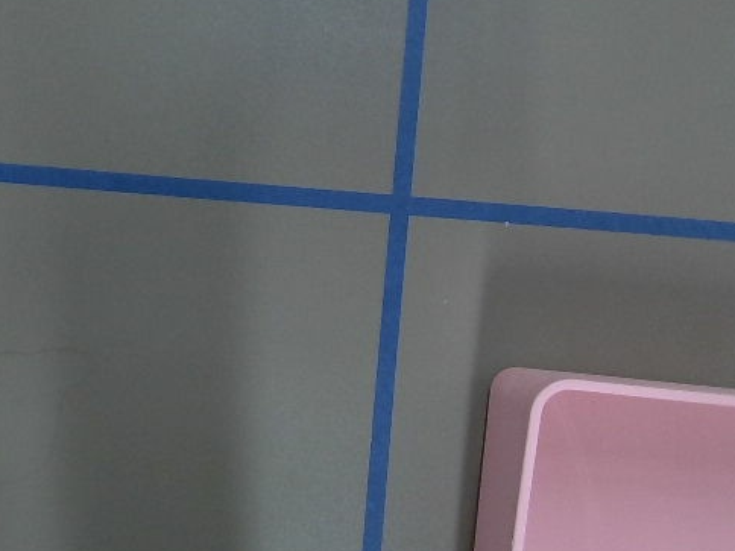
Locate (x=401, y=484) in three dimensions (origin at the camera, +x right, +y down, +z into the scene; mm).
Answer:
(18, 111, 372)

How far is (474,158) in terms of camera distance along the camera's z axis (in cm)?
37.2

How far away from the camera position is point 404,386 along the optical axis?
0.37 m

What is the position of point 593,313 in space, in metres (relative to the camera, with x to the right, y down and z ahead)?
(0.119, 0.020, 0.378)

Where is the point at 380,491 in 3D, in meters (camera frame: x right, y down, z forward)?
(0.007, 0.114, 0.372)

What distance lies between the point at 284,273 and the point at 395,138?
9.2 centimetres

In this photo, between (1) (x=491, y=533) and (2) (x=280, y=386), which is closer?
(1) (x=491, y=533)

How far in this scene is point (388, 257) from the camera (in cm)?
37.0

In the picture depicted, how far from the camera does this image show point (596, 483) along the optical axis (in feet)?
1.24

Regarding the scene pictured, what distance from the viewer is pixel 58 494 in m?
0.36

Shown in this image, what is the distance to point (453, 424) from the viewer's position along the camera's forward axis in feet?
1.23

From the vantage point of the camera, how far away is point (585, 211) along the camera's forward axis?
1.235ft

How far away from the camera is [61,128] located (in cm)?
35.8

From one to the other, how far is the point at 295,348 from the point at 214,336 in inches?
1.68

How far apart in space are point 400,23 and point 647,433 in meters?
0.25

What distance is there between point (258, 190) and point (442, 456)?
6.71 inches

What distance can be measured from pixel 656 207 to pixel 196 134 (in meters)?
0.24

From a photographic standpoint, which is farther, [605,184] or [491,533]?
[605,184]

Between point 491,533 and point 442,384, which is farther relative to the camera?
point 442,384

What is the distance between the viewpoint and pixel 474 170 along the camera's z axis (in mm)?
373

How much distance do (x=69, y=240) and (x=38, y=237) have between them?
16 millimetres
